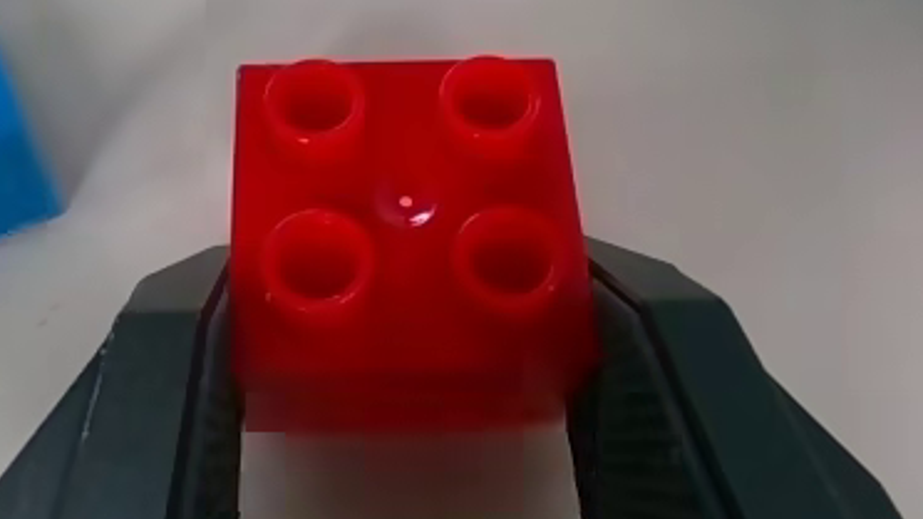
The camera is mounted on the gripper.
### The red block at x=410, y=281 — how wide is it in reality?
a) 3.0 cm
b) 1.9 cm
a)

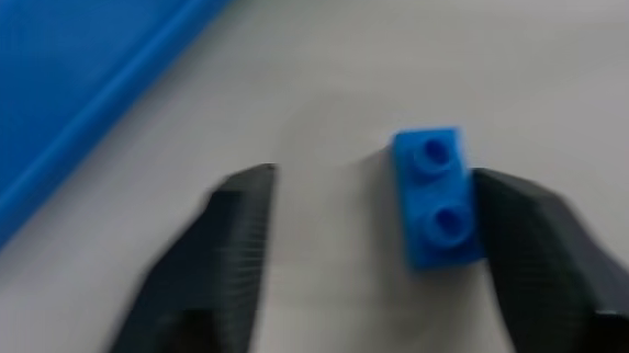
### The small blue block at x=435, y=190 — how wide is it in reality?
1.7 cm

